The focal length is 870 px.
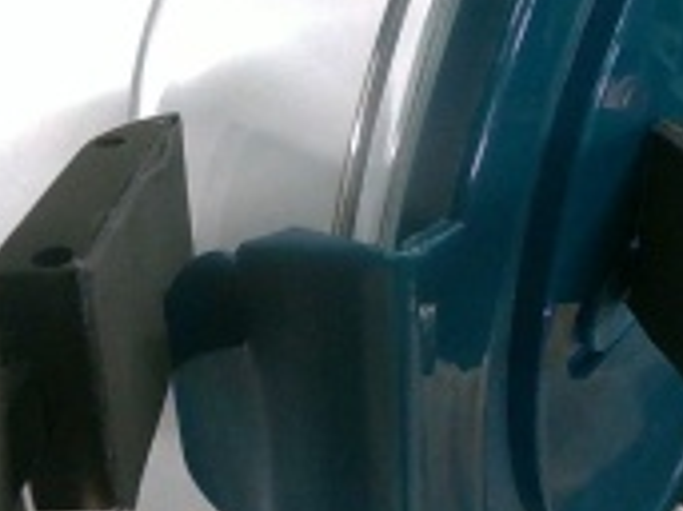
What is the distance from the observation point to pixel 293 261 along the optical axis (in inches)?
3.28

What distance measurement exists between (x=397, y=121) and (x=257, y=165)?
3.7cm

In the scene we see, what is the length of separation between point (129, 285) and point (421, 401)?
1.23 inches

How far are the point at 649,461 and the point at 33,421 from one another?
127 millimetres

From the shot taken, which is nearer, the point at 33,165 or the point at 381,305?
the point at 381,305

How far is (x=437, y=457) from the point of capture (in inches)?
3.64

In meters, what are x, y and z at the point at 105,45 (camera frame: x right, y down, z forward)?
(-0.050, -0.045, 0.182)

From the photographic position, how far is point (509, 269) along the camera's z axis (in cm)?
9.5

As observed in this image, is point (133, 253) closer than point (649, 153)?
Yes

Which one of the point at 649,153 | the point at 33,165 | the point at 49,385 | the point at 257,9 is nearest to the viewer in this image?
the point at 49,385

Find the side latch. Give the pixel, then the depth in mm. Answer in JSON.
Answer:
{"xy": [313, 401], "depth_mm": 88}

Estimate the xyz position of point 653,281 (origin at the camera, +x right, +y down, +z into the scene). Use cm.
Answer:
(4.0, 0.3, 11.1)

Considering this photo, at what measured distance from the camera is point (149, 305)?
94 mm

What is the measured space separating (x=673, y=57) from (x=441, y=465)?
0.217 feet

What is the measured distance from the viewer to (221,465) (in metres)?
0.117

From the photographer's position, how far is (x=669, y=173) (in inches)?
4.12

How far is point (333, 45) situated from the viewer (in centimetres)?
11.1

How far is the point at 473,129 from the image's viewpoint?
0.086m
